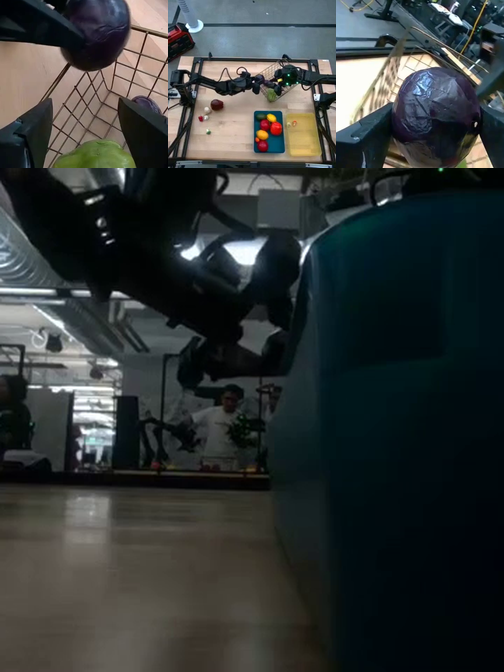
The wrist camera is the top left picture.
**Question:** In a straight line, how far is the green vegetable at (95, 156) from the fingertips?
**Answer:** 3.9 inches

